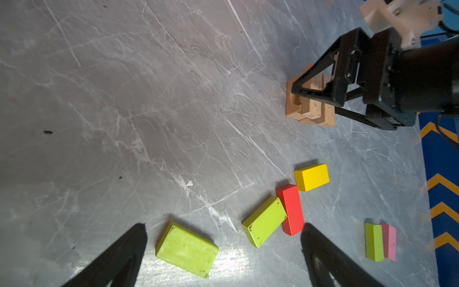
Sideways adjustment for the yellow brick seen at column 311, row 177? Roughly is fine. Spell it out. right by fourteen centimetres
what's the side-to-side gap from the fingers to the pink brick seen at column 389, row 242
Roughly is fine. Spell it out. right by thirty-three centimetres
Operator question: is the red brick seen at column 290, row 210 on the right of the gripper? (Y/N) Y
How far from the tips of my gripper is the lime green brick seen at column 264, row 221? Roughly is fine. Spell it out. thirteen centimetres
In this camera frame, is the pink brick seen at column 389, row 242 above or below where the gripper is pointing, i.e. should it move up or down? down
